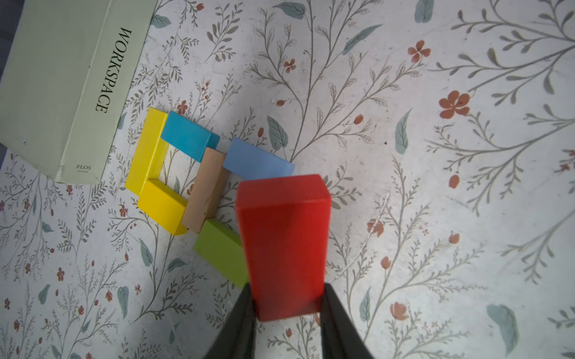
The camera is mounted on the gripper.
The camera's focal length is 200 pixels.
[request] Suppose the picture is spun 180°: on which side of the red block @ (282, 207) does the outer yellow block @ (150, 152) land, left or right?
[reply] right
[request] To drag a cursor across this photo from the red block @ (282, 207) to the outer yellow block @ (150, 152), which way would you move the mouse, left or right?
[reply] left
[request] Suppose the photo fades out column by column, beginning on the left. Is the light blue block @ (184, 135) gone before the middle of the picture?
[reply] yes
